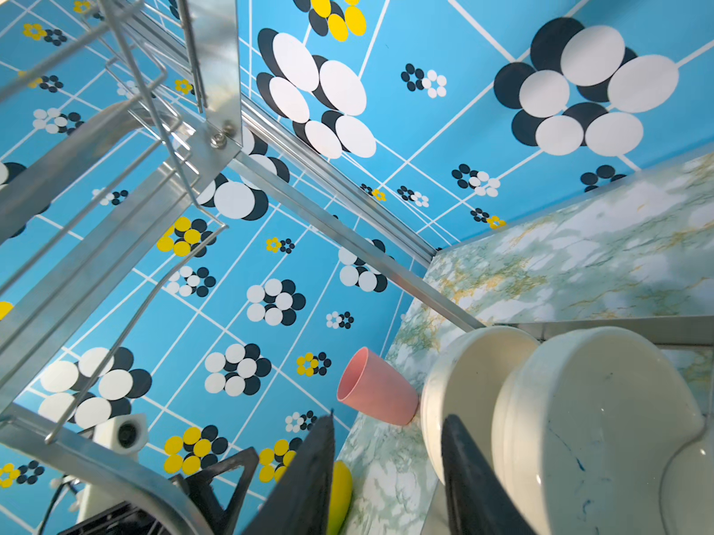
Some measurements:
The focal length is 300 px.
Distance from the fingertips to the yellow-green fruit: 438 mm.
Distance from the fingertips to the cream-white bowl at (471, 370): 119 mm.
Distance from the fingertips to the pink cup: 343 mm.
